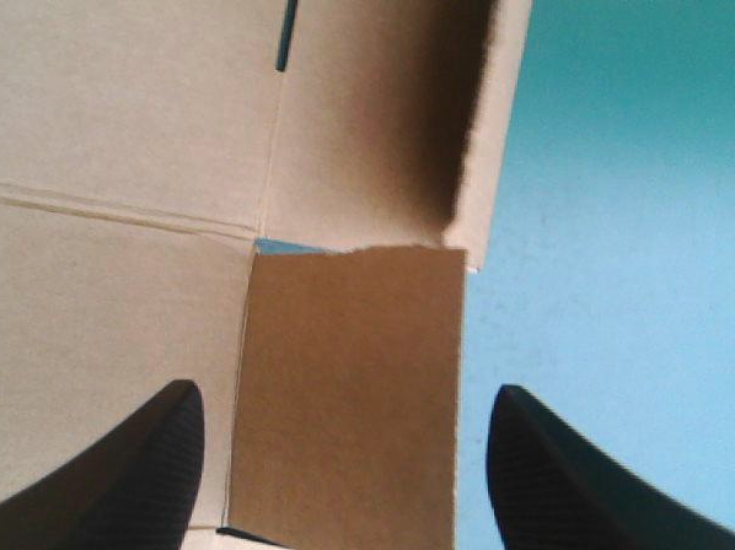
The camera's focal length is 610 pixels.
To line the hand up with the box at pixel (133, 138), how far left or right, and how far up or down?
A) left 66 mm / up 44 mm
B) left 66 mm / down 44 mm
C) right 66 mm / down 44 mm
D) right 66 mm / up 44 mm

A) left 66 mm / up 44 mm

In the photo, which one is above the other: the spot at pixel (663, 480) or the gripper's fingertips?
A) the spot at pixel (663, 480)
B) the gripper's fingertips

B) the gripper's fingertips

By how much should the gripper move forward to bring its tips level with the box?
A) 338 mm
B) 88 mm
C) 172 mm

B) 88 mm

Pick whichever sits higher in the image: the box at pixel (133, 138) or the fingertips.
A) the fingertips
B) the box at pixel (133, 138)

B) the box at pixel (133, 138)

